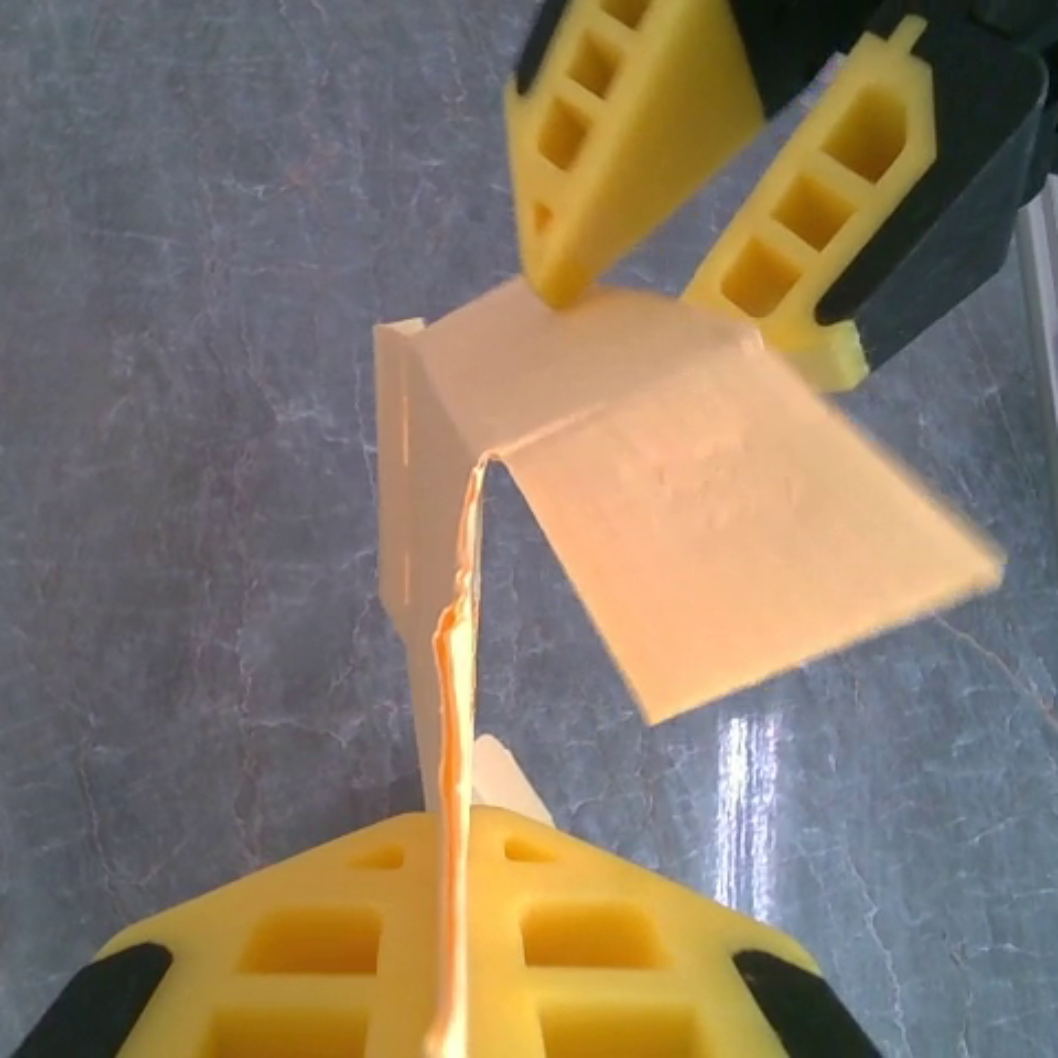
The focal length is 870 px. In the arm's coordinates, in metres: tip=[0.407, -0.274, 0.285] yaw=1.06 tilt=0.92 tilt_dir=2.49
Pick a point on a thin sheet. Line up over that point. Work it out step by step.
Thin sheet: at (452, 664)
Going straight down, the gripper lands at: (335, 923)
Offset right in the image ≈ -0.002 m
Offset up in the image ≈ 0.016 m
Image right, in the arm's axes = (cos(yaw), sin(yaw)) = (cos(1.06), sin(1.06)) = (0.489, 0.872)
Image up, in the arm's axes = (-sin(yaw), cos(yaw)) = (-0.872, 0.489)
Move = offset right × image right + offset up × image up = -0.002 × (0.489, 0.872) + 0.016 × (-0.872, 0.489) = (-0.015, 0.006) m
New position = tip + move = (0.407, -0.274) + (-0.015, 0.006) = (0.392, -0.268) m
Length of the move = √((-0.015)² + 0.006²) = 0.016 m
Already lined up (within 0.02 m)? 0.016 < 0.02, so yes
